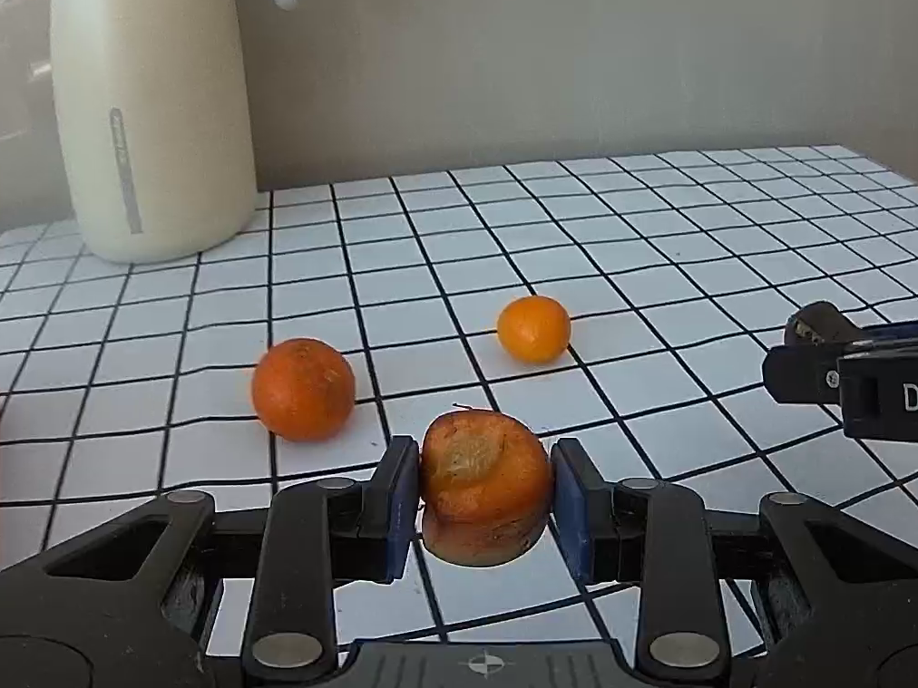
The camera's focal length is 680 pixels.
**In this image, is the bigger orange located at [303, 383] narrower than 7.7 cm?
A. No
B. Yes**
B.

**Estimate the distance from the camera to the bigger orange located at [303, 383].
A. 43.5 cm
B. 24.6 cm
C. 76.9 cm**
B.

